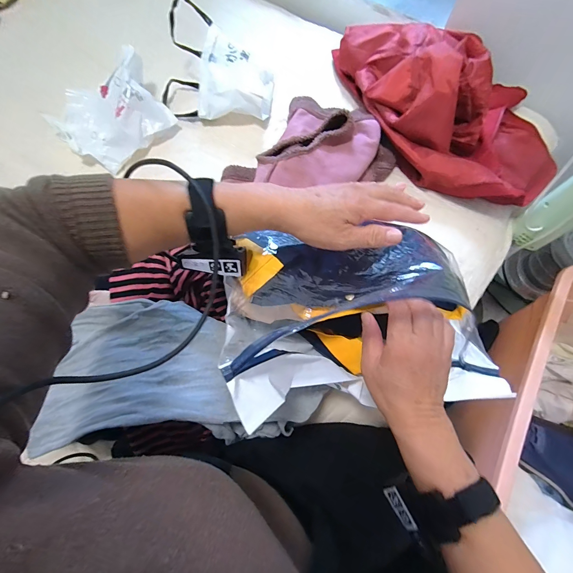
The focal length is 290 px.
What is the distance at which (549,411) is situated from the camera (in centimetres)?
82.3

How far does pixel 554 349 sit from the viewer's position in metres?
0.834

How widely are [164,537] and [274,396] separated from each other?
0.481 ft

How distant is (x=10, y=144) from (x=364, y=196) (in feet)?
4.816

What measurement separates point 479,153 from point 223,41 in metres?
0.680

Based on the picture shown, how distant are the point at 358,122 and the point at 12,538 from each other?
0.826 m

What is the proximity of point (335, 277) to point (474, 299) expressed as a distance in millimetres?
426

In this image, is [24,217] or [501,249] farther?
[501,249]

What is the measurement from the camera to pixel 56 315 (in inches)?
8.14

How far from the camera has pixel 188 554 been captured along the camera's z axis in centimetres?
18.0

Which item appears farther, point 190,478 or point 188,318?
point 188,318

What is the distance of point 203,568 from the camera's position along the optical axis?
0.180m

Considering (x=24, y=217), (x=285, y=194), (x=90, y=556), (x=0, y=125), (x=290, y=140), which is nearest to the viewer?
(x=90, y=556)

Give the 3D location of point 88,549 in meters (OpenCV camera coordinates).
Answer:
(-0.099, 0.131, 0.147)

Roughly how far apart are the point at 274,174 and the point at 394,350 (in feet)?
1.384

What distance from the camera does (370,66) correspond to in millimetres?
738

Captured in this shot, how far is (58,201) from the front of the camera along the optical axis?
226mm

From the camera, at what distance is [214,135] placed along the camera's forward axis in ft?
2.557

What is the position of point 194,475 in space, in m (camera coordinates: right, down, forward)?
(-0.071, 0.147, 0.228)

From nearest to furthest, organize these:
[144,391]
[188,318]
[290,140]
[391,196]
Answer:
[391,196], [144,391], [188,318], [290,140]

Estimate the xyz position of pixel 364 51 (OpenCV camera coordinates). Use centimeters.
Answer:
(20.4, -61.5, 76.8)

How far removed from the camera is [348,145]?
0.646 metres

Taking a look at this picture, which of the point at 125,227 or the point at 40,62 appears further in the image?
the point at 40,62
